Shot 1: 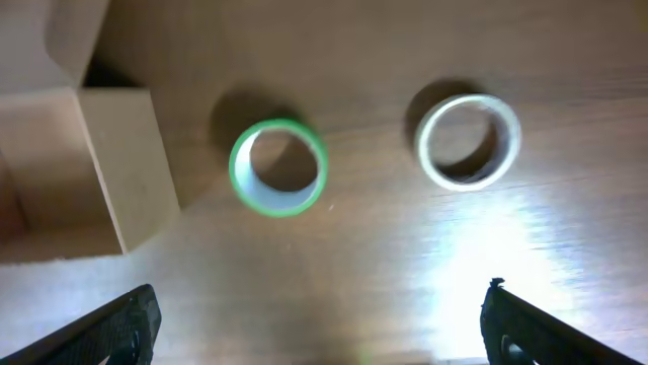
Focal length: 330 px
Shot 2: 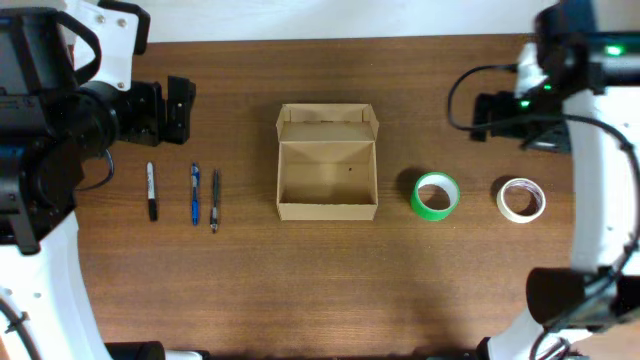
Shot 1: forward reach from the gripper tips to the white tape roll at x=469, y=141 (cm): 24.8
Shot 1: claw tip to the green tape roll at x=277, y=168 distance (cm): 26.2
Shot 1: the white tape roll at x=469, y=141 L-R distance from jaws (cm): right: 14.8
